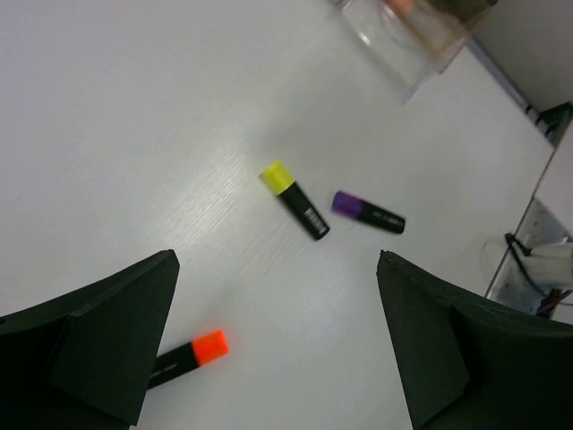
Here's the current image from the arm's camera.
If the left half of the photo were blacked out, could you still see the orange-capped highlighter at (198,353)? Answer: no
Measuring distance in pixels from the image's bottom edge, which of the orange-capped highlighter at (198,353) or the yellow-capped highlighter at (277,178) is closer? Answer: the orange-capped highlighter
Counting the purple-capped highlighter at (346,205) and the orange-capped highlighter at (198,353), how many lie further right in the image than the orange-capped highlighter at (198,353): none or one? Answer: one
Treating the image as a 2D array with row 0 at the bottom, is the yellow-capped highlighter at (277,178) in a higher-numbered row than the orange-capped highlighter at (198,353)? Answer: yes
